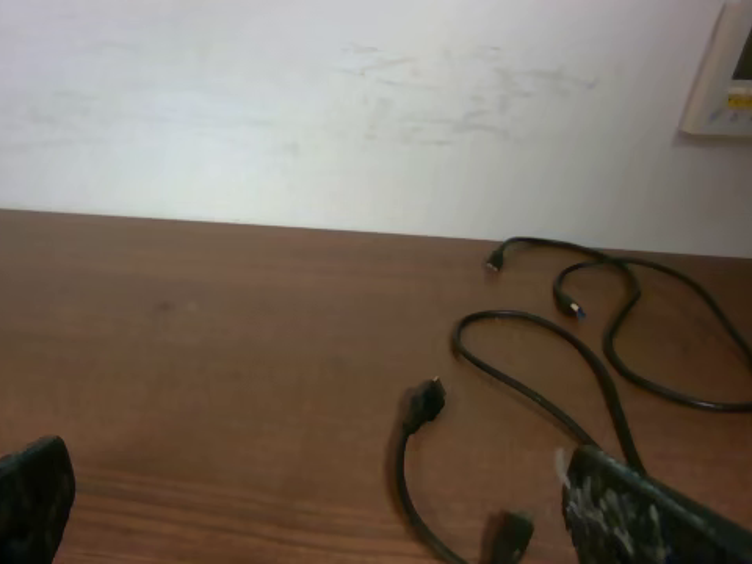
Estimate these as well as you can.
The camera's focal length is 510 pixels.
The distance from the fingertips to the small plug at column 426, row 404 is 28 cm.
